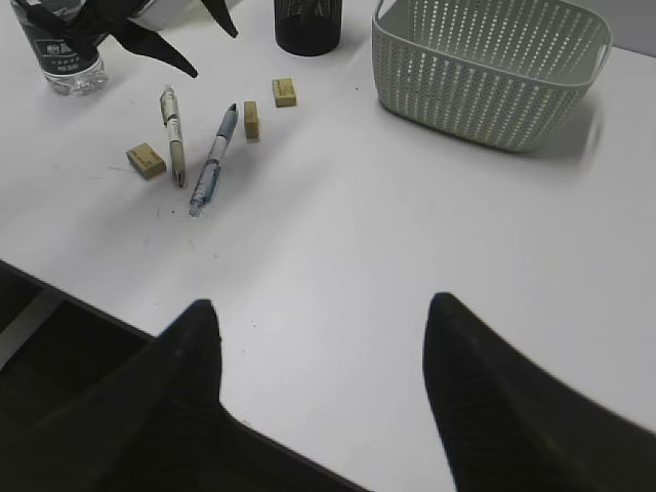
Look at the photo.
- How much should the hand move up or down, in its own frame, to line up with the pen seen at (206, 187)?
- Go 7.8 cm down.
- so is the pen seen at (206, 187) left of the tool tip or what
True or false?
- True.
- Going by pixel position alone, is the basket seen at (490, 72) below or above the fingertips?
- In the picture, the basket seen at (490, 72) is above the fingertips.
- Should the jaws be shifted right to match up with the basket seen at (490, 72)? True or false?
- True.
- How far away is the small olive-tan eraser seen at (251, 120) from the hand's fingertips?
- Distance is 38.4 cm.
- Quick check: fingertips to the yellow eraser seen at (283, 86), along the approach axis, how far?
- Roughly 44.0 cm ahead of the tips.
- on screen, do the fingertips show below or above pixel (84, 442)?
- In the photo, the fingertips are above pixel (84, 442).
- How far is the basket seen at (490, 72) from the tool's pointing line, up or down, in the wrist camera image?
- 1.6 cm up.
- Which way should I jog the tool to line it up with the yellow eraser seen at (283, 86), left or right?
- For the yellow eraser seen at (283, 86), it's left.
